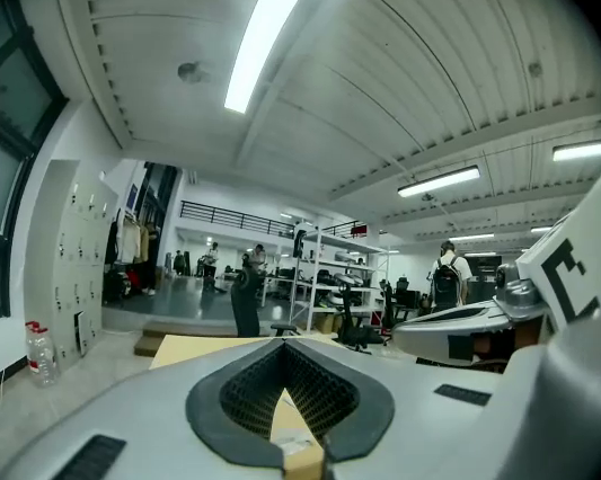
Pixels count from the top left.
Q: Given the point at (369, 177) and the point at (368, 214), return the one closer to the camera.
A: Should be the point at (369, 177).
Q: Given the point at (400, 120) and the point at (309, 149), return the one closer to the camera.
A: Should be the point at (400, 120).
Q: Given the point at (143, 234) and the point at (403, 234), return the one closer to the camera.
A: Should be the point at (143, 234).
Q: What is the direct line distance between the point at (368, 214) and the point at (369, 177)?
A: Around 150 cm.
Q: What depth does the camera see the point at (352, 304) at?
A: I'd estimate 316 cm.
